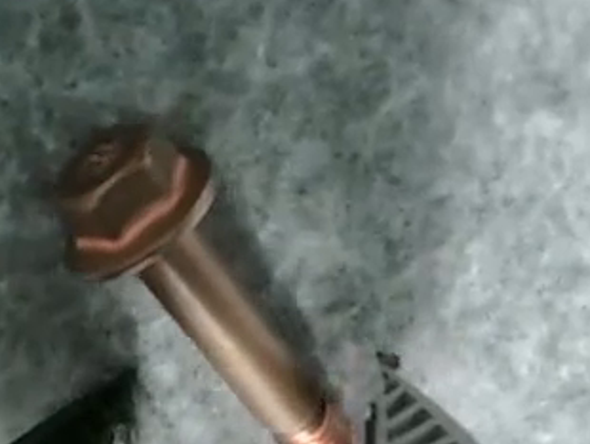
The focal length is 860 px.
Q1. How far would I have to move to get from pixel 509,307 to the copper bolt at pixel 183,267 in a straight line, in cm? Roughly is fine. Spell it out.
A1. six centimetres

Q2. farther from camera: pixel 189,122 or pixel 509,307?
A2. pixel 509,307

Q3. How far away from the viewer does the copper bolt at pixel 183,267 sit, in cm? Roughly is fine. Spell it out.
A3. eleven centimetres

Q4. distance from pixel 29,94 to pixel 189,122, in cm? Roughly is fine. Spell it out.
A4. two centimetres

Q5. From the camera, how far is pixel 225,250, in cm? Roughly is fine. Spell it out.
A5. twelve centimetres

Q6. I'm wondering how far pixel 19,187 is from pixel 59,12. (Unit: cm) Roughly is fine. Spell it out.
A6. two centimetres

